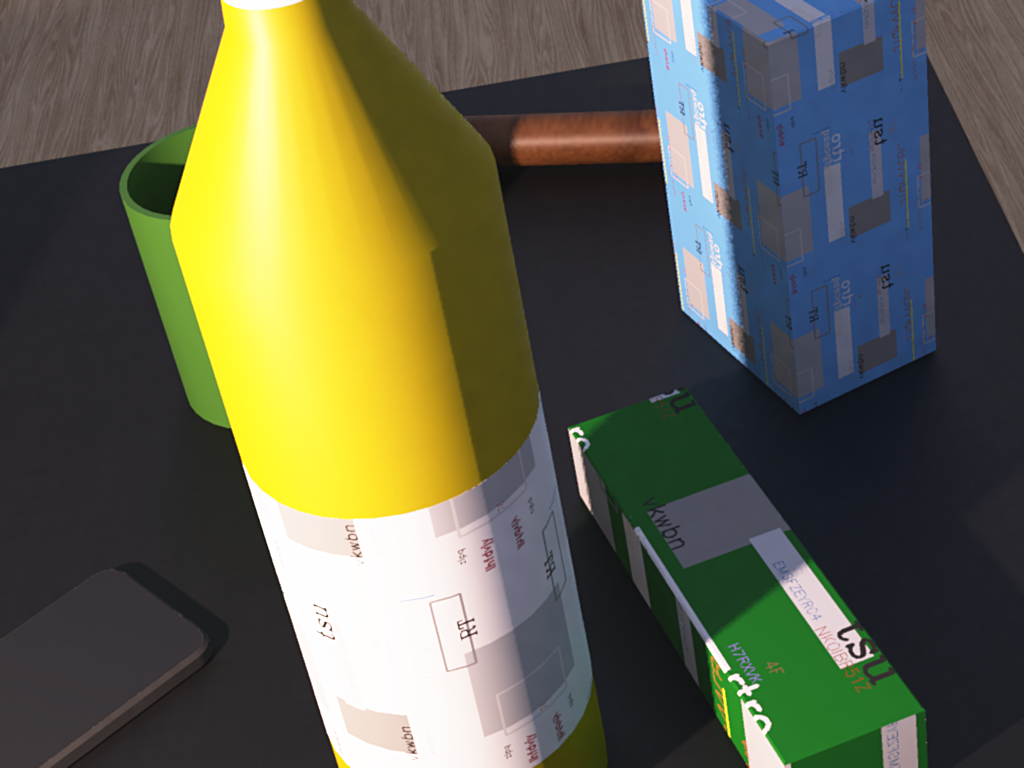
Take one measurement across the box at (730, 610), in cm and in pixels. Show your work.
Real size ≈ 5.7 cm
Opposite edges: (676, 650), (808, 553)
Size in pixels = √((808 − 676)² + (650 − 553)²) = 164 px
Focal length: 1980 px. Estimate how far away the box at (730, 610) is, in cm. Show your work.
Distance from the camera = focal length × real size / size in pixels = 1980 × 5.7 / 164 = 68.8 cm
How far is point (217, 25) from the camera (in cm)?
248.8
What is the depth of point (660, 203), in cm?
92.2
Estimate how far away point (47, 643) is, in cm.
73.9
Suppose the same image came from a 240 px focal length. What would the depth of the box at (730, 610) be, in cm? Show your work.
Distance from the camera = focal length × real size / size in pixels = 240 × 5.7 / 164 = 8.3 cm
